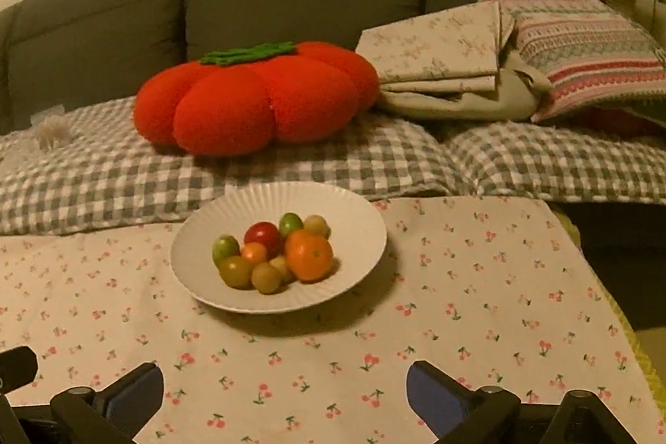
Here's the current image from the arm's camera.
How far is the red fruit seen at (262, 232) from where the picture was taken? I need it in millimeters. 417 millimeters
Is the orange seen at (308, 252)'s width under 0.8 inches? no
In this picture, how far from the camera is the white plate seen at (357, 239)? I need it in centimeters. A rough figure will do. 40 centimeters
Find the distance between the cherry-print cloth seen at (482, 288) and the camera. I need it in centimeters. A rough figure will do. 36 centimeters
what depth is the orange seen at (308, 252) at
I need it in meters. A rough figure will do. 0.36 meters
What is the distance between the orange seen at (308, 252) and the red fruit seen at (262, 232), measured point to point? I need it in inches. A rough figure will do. 3 inches
